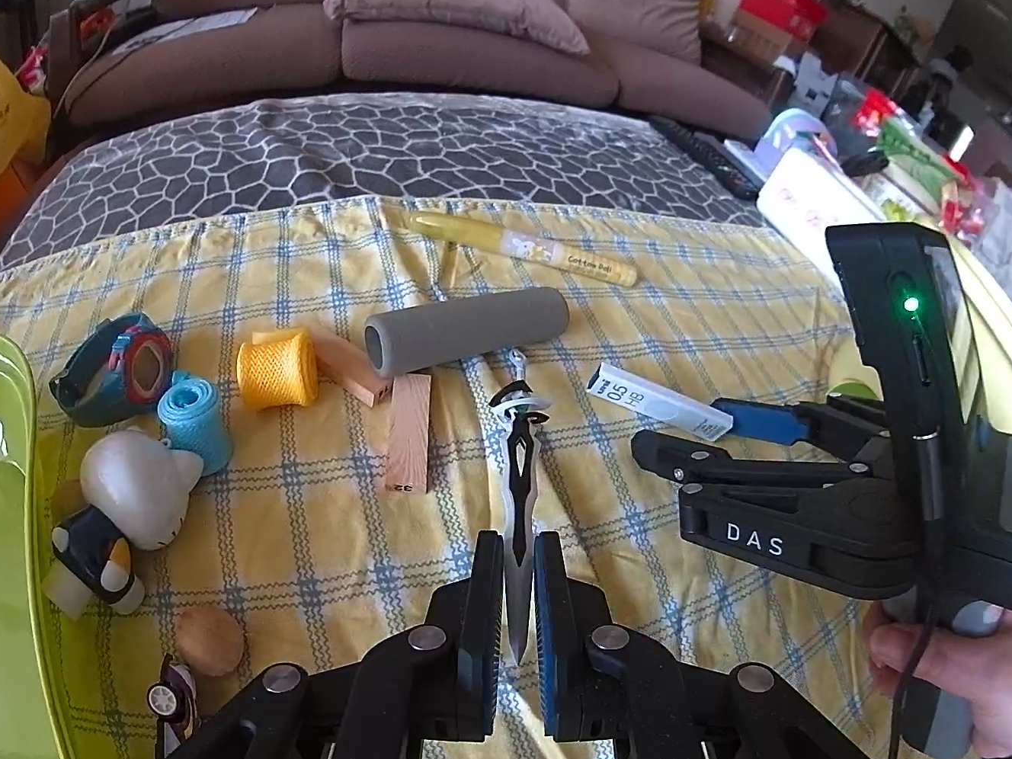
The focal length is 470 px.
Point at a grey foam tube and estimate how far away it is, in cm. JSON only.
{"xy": [411, 339], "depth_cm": 18.4}
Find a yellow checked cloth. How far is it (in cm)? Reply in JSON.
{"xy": [293, 539], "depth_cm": 15.6}
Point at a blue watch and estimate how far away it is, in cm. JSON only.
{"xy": [120, 373], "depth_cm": 14.0}
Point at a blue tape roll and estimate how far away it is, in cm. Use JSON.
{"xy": [187, 411], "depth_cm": 13.7}
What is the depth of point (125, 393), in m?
0.143
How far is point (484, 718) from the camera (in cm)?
6.8
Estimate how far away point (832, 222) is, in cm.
37.6
